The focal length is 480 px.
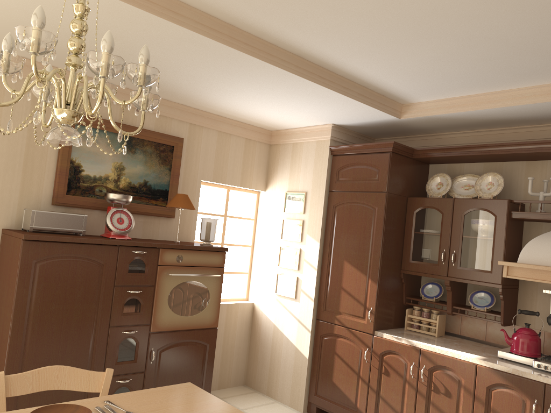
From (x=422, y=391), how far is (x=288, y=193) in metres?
2.04

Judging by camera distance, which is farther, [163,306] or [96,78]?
[163,306]

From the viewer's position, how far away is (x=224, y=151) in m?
4.38

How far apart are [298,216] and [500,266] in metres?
1.74

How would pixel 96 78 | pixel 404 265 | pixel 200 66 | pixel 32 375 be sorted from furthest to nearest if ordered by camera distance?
pixel 404 265
pixel 200 66
pixel 32 375
pixel 96 78

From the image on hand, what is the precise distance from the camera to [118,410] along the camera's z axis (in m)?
1.83

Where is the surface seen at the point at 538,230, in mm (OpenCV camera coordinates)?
(1909, 174, 3459)

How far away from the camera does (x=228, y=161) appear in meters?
4.42

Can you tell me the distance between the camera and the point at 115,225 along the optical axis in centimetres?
337

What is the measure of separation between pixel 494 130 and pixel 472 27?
1.65 metres

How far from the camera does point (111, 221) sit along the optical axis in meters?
3.36

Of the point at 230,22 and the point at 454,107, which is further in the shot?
the point at 454,107

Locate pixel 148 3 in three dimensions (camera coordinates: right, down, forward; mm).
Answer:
(-603, -967, 2271)

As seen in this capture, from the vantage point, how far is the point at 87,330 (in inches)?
122

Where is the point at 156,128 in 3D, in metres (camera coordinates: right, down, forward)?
(-0.98, -0.64, 3.91)

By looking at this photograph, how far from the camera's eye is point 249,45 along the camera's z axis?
2.69 meters

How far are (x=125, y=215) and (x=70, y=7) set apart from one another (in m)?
1.53

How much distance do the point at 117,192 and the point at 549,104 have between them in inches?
121

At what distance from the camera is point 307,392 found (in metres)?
4.10

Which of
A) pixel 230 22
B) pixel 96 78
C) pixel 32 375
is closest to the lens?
pixel 96 78

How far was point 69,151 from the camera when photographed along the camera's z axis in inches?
135

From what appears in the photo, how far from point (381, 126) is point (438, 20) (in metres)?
1.78

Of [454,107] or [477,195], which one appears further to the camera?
[477,195]
